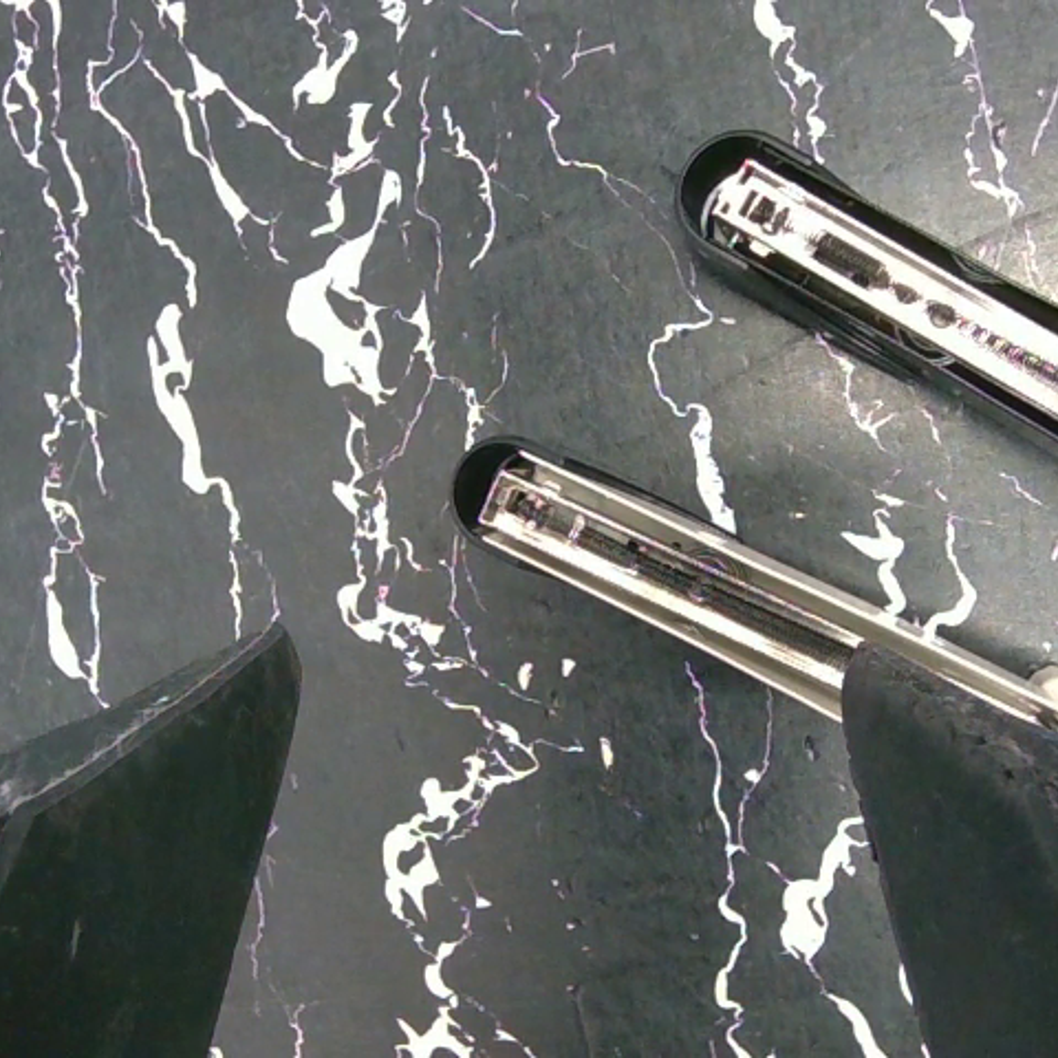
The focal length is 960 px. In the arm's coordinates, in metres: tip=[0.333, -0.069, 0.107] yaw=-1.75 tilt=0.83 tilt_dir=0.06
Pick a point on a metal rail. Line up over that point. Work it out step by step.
Metal rail: pixel (697, 585)
Going straight down, the gripper lands at: (649, 587)
Gap right in the picture ≈ 0.011 m
Gap up in the picture ≈ 0.000 m
Picture right, in the arm's axes = (cos(yaw), sin(yaw)) = (cos(-1.75), sin(-1.75)) = (-0.178, -0.984)
Picture up, in the arm's axes = (-sin(yaw), cos(yaw)) = (0.984, -0.178)
Move = gap right × picture right + gap up × picture up = 0.011 × (-0.178, -0.984) + 0.000 × (0.984, -0.178) = (-0.002, -0.011) m
New position = tip + move = (0.333, -0.069) + (-0.002, -0.011) = (0.331, -0.080) m
Length of the move = √((-0.002)² + (-0.011)²) = 0.011 m
Already lined up (within 0.02 m)? 0.011 < 0.02, so yes
